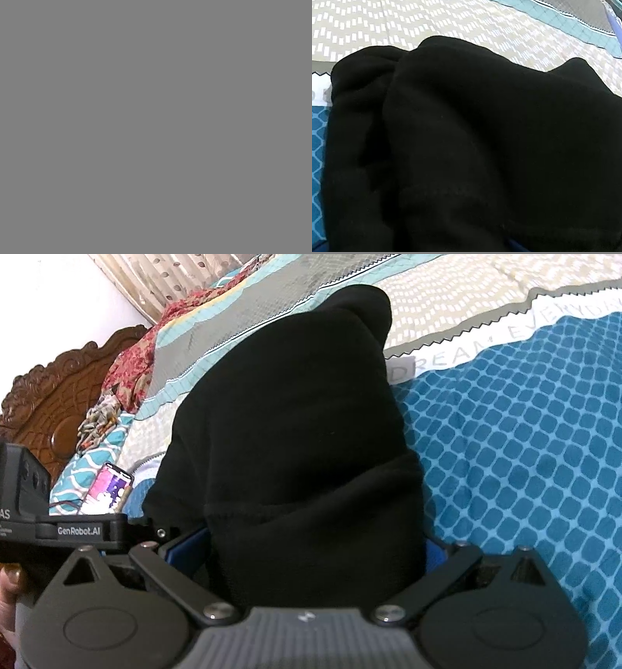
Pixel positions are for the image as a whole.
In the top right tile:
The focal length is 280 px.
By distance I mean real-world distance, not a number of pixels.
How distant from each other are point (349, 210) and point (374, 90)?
0.077m

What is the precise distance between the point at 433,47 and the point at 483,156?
6.8 cm

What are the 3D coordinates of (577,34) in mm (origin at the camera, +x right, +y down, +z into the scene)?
(296, -251, 668)

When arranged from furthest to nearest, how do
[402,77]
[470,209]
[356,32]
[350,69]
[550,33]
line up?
[550,33] > [356,32] > [350,69] > [402,77] > [470,209]

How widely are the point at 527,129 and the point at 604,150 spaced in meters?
0.063

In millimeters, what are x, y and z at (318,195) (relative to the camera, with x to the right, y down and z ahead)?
(-89, 39, 145)

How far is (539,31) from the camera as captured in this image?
530 mm

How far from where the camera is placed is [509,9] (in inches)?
21.44

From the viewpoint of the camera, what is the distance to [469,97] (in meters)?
0.150

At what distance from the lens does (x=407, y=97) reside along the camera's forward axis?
0.145 metres

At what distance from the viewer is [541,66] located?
405 millimetres

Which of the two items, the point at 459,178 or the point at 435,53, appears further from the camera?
the point at 435,53

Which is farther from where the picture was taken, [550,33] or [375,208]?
[550,33]

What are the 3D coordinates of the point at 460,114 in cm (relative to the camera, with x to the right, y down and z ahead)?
(-0.3, -0.6, 15.0)

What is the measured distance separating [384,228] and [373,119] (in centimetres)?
6.7

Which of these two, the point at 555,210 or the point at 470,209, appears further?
the point at 555,210

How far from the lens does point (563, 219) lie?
15.6 cm

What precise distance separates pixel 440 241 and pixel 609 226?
122mm

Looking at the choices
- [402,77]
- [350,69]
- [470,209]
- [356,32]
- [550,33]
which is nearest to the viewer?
[470,209]

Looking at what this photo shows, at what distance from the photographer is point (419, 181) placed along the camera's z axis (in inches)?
5.02

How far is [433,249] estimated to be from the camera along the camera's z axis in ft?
0.375

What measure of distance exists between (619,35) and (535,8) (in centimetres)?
35.9

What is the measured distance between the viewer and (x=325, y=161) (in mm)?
153
